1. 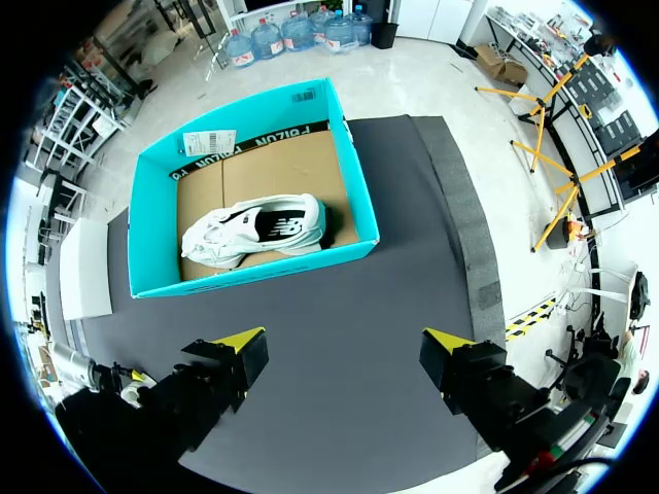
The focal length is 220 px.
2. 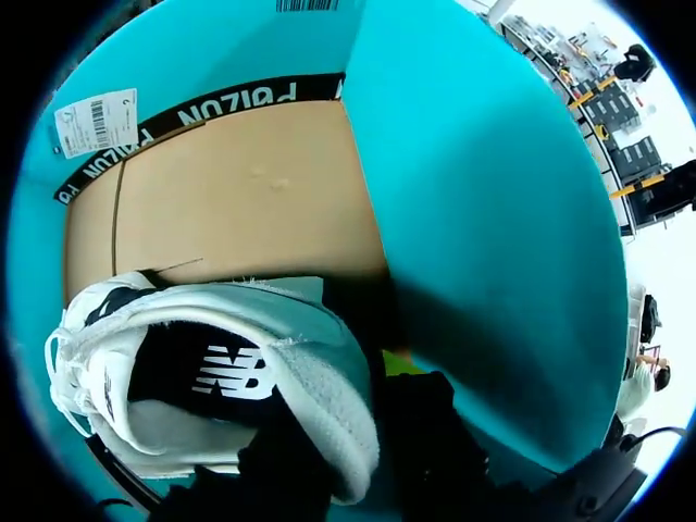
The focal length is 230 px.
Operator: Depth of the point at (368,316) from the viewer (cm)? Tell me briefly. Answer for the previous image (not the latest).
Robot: Looks like 37.3 centimetres.
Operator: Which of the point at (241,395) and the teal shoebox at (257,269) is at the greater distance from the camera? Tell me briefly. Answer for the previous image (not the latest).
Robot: The teal shoebox at (257,269) lies farther out.
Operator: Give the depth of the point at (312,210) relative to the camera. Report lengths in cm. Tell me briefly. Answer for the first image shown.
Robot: Roughly 27.2 centimetres from the viewpoint.
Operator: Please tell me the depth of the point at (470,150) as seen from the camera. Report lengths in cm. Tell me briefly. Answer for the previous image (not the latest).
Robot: Maybe 126.7 centimetres.
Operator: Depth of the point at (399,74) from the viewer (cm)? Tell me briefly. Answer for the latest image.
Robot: Maybe 9.0 centimetres.
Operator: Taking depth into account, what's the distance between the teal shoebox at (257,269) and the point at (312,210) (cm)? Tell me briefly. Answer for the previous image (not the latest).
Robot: approx 10.1 centimetres
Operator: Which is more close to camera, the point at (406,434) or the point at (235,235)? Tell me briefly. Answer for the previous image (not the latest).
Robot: The point at (235,235) is nearer the lens.
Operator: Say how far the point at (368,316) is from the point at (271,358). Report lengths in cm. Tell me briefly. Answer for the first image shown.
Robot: It's about 20.2 centimetres.
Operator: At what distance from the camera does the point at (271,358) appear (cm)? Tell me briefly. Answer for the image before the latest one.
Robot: Maybe 36.2 centimetres.
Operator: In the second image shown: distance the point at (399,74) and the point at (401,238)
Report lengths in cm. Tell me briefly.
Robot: Close to 10.1 centimetres.
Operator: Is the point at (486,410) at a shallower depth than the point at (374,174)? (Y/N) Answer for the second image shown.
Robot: Y
